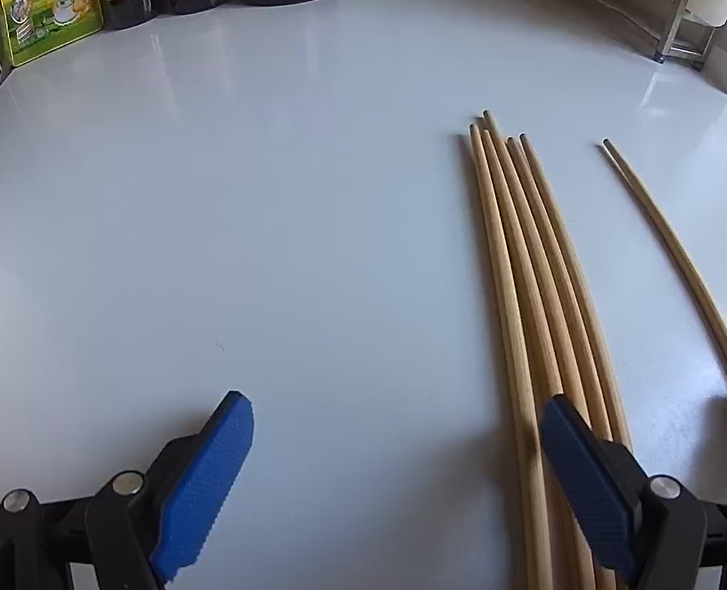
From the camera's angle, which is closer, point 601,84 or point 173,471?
point 173,471

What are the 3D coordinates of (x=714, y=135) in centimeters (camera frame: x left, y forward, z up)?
(-27.0, 23.4, 12.4)

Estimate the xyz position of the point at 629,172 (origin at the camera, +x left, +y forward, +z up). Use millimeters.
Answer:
(-141, 192, 66)

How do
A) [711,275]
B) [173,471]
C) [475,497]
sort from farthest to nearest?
[711,275]
[475,497]
[173,471]

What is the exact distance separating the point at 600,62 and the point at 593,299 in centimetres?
25.6

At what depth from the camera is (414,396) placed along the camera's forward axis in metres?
0.13

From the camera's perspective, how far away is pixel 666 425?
121 millimetres

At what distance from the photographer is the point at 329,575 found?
0.10 m

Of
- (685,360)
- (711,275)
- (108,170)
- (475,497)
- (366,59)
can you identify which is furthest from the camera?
(366,59)

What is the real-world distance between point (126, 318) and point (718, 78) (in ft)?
1.76

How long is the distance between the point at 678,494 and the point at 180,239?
184 mm

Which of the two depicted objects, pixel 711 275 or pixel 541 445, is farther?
pixel 711 275

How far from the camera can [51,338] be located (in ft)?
0.46

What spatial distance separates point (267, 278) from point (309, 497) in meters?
0.08

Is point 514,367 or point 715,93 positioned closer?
point 514,367

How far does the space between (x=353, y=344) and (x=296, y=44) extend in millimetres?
240

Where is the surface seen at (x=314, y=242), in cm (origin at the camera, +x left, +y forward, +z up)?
(1.9, 16.6, 2.0)

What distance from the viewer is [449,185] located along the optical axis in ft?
0.61

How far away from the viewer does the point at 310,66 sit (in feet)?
0.82

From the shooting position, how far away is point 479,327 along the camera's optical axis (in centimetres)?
14.4

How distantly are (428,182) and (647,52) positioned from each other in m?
0.34

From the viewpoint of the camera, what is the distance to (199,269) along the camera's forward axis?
15.8 centimetres

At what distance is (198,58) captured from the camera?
0.869 feet
